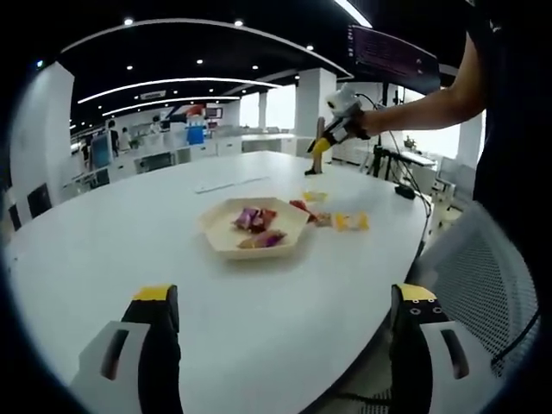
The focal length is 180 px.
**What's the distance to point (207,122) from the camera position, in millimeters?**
4641mm.

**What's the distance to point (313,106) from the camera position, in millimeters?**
3904mm.

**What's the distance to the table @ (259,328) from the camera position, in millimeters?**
180mm.

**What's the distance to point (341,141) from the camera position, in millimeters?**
419mm.

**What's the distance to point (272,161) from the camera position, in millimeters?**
1021mm.

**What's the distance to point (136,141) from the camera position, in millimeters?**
3651mm.

